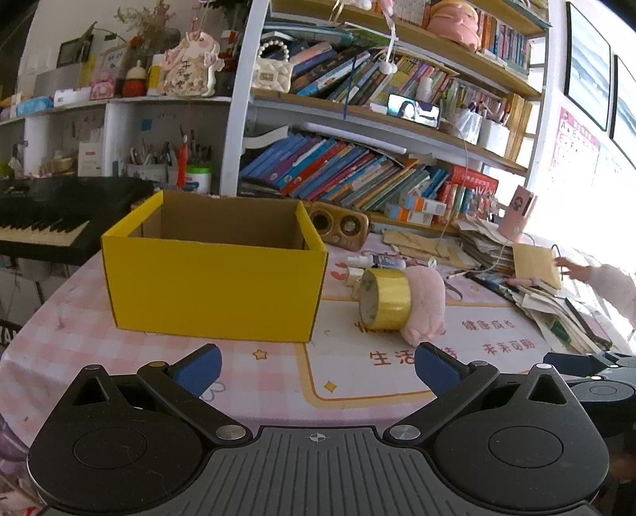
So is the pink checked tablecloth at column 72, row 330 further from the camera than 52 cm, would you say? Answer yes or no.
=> no
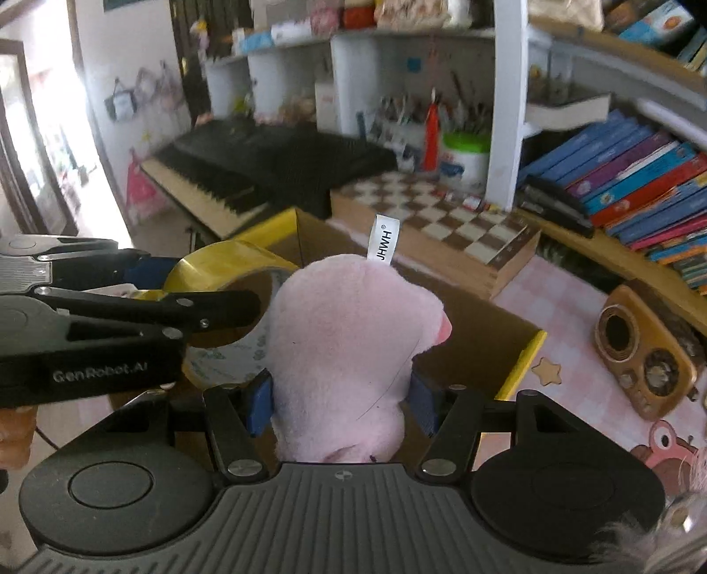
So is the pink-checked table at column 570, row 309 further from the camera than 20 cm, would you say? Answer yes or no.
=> yes
